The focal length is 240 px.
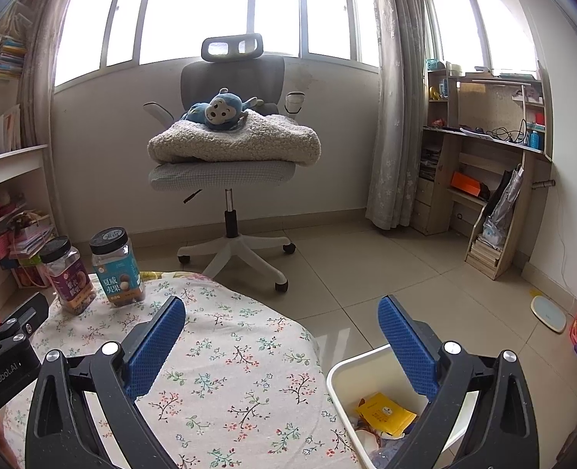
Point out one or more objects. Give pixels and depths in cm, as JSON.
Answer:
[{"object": "white bin", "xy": [337, 370], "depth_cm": 32.6}, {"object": "yellow packet", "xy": [383, 413], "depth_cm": 36.5}]

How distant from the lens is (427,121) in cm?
145.1

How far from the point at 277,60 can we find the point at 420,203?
122.7 centimetres

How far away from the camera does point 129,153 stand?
1036 mm

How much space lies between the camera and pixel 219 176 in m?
0.654

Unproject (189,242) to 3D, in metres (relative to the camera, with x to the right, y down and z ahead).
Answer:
(-0.578, 0.047, 1.306)

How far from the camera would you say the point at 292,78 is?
45.58 inches

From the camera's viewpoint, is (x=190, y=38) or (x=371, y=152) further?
(x=371, y=152)

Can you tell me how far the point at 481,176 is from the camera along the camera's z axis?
1158 mm

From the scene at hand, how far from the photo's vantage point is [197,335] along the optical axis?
38.7 centimetres

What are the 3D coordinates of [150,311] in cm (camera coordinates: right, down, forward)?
(-28.9, 16.3, 41.9)

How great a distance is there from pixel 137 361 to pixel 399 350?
0.107 meters

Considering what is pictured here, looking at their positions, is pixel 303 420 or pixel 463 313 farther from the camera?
pixel 463 313

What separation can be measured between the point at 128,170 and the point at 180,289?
985 millimetres

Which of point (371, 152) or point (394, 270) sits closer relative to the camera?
point (394, 270)

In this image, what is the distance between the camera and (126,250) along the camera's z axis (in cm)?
41.0

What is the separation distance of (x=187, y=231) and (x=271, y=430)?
1.257 m

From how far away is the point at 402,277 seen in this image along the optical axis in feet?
3.288
